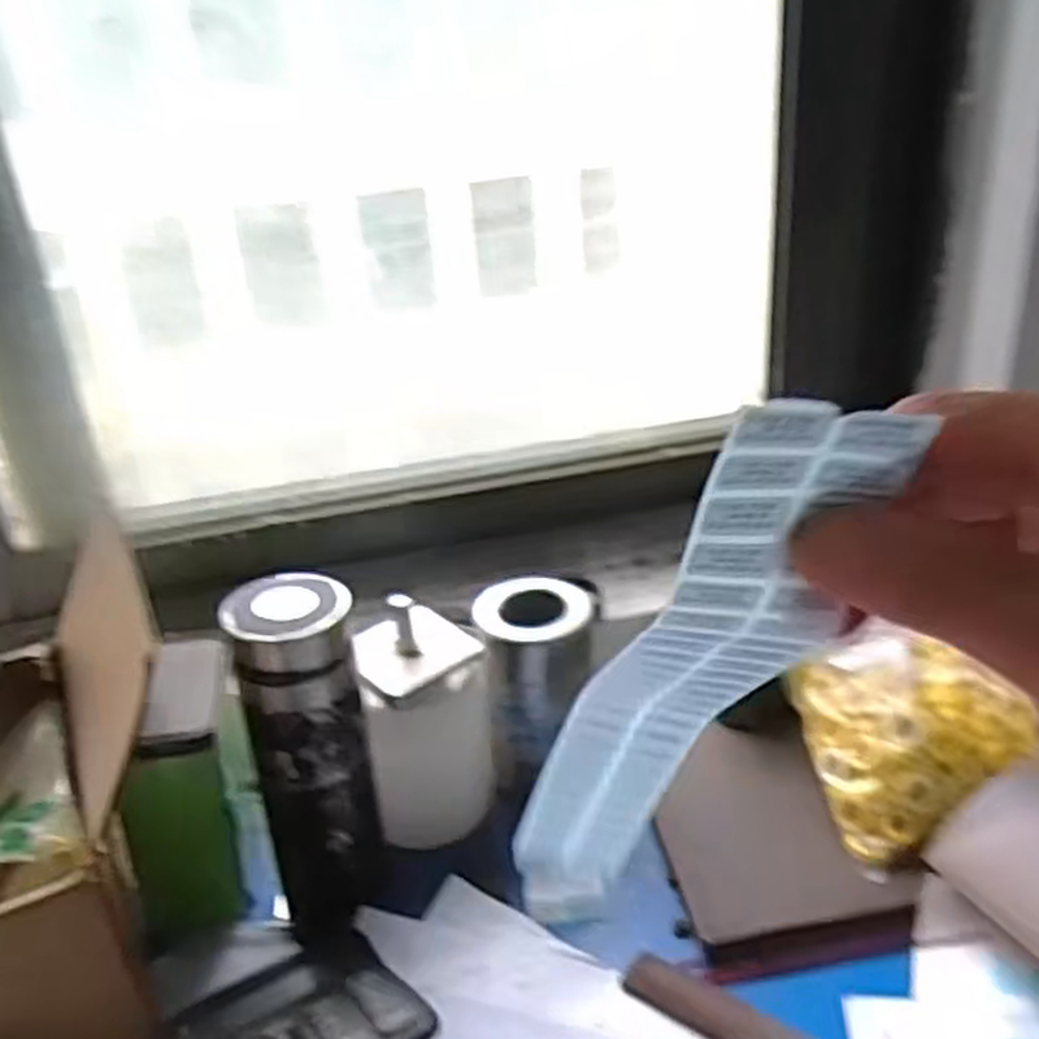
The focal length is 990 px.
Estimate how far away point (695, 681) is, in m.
0.314
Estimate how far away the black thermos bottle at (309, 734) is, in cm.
55.4
